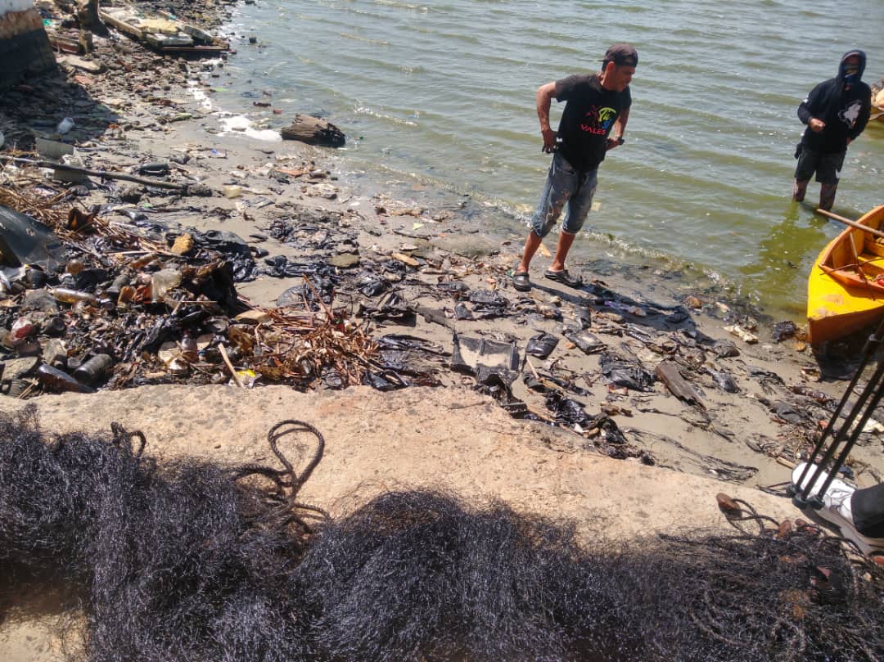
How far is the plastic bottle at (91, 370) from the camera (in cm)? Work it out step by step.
Edge pixels: (80, 381), (111, 357)
True size ≈ 30.8 cm
Size in pixels = √((111 − 80)² + (381 − 357)²) = 39 px
Focal length ≈ 550 px
Distance from the camera = focal length × true size ÷ size in pixels = 550 × 30.8 ÷ 39 = 434.4 cm
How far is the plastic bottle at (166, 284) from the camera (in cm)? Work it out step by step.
Edge pixels: (151, 296), (182, 272)
True size ≈ 35.5 cm
Size in pixels = √((182 − 151)² + (296 − 272)²) = 39 px
Distance from the camera = focal length × true size ÷ size in pixels = 550 × 35.5 ÷ 39 = 500.6 cm
